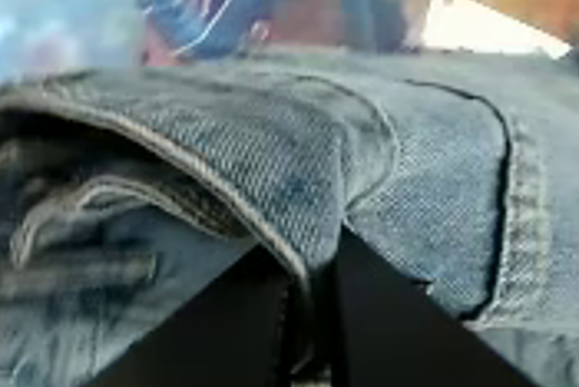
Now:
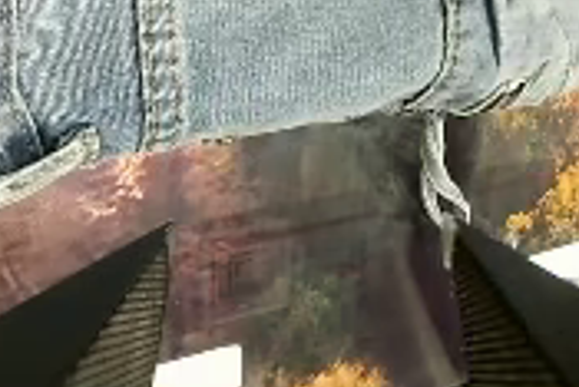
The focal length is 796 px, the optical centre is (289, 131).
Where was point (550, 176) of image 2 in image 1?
out of view
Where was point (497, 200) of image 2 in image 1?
out of view
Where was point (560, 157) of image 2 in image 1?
out of view
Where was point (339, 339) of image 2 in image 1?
out of view
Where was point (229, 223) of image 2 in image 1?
out of view
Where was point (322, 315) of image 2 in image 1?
out of view
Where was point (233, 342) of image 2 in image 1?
out of view
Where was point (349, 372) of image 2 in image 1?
out of view
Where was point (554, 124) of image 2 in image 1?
out of view
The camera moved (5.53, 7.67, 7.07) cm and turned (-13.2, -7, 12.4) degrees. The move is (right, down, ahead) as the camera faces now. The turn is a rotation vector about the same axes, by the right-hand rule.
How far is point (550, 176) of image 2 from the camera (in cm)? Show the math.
Match in image 1: out of view, so can't triangulate
Depth by eye: about 40.0 cm
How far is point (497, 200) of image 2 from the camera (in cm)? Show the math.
Match in image 1: out of view, so can't triangulate
Depth by eye: about 38.1 cm
